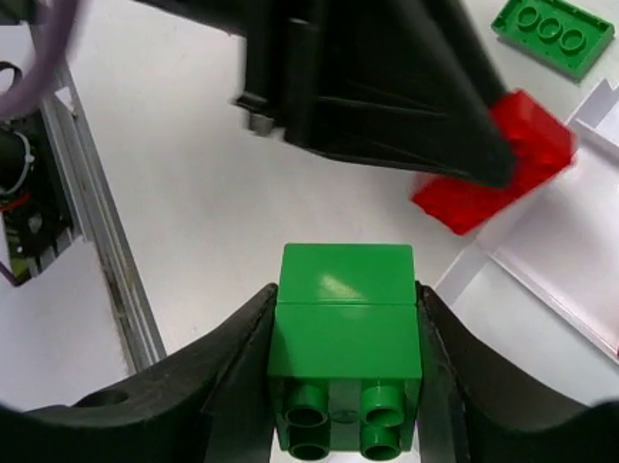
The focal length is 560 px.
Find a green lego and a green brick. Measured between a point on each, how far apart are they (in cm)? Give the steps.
Green lego: at (542, 24), depth ≈ 32.1 cm
Green brick: at (343, 274), depth ≈ 13.5 cm
Offset in the image plane ≈ 16.8 cm
Depth offset = 32.1 - 13.5 = 18.6 cm
Straight-line distance = sqrt(offset in the image plane^2 + depth offset^2) = sqrt(16.8^2 + 18.6^2) = 25.1 cm
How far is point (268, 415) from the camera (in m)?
0.12
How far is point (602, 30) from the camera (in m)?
0.30
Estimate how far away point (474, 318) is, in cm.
32.0
